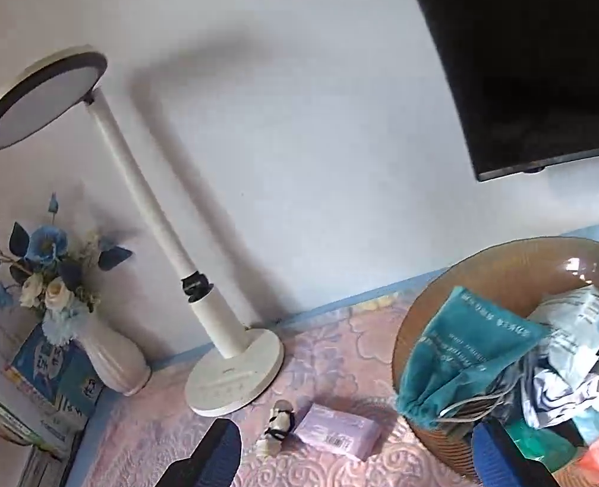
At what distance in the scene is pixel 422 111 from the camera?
396 mm

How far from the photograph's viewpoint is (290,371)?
0.438m

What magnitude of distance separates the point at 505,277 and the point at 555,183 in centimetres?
18.6

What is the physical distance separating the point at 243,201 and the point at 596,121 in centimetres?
42.4

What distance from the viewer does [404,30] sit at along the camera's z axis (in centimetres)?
35.3

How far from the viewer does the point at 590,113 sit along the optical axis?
262mm

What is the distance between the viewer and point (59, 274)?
0.494m

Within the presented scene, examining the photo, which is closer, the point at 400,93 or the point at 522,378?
the point at 522,378

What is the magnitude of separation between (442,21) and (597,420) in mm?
353

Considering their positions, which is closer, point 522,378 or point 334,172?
point 522,378

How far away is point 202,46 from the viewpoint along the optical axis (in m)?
0.388

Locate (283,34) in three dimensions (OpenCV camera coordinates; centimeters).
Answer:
(-2.6, -24.3, 37.5)

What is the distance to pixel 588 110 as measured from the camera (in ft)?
0.854

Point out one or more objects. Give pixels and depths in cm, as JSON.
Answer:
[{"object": "teal pouch", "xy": [463, 352], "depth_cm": 25.3}, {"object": "lamp", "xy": [231, 376], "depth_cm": 46.6}, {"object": "brown bowl", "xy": [498, 263], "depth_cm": 34.2}, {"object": "purple pack", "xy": [341, 432], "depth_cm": 30.6}]

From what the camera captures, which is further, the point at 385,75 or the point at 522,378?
the point at 385,75

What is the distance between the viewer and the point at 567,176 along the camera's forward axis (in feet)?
1.293

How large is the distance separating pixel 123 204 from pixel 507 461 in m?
0.549

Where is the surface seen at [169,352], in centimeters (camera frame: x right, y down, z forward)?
(-25.2, 19.4, 64.4)
